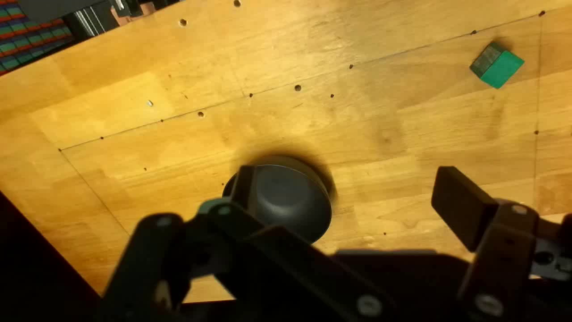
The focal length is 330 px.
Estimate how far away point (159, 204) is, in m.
0.65
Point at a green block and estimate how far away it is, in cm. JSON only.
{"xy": [497, 66], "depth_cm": 37.7}
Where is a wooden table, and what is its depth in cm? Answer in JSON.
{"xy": [401, 138], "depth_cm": 48.5}
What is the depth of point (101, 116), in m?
0.56
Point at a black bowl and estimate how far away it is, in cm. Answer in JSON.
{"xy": [290, 201], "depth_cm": 57.4}
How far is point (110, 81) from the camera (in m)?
0.53
